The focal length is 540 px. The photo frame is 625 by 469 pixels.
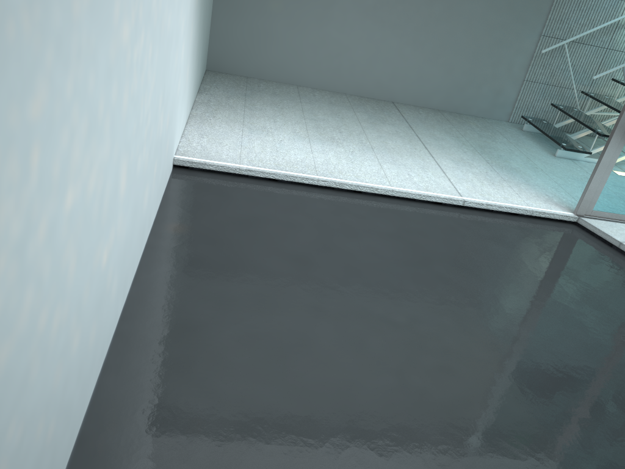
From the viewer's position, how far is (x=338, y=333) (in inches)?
78.4

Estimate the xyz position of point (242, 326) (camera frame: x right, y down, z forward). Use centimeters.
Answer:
(-25, 39, 192)

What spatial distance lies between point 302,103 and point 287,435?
3.19 m

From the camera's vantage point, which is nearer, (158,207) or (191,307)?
(191,307)

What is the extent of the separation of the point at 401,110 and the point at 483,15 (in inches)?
41.8

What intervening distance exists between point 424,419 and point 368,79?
12.0 feet

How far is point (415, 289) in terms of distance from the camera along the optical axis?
92.9 inches

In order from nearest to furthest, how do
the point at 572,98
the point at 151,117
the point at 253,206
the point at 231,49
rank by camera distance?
the point at 151,117 → the point at 253,206 → the point at 231,49 → the point at 572,98

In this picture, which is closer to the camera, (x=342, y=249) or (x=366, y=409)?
(x=366, y=409)

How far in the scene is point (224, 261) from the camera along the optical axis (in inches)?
89.2

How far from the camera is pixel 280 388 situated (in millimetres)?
1703

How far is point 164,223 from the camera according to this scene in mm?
2433

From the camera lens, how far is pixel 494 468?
159 centimetres

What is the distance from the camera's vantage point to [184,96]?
10.1 feet

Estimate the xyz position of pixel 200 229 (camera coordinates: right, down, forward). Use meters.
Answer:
(-0.51, 0.06, 2.45)

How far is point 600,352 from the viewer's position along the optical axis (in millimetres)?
2210

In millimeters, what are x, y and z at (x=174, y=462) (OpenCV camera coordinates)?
(-359, 641, 1406)

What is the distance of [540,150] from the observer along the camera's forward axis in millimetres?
4483

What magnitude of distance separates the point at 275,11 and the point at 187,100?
1.64 metres

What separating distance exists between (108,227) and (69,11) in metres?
0.68

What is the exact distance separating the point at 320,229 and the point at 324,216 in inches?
5.7

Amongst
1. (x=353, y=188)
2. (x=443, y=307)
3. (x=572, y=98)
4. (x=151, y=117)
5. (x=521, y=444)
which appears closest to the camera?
(x=521, y=444)
